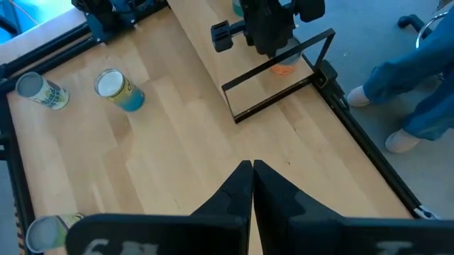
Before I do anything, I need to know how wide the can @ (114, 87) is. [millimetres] Somewhere near 59 mm.
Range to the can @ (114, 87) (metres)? The can @ (114, 87) sits about 0.488 m away.
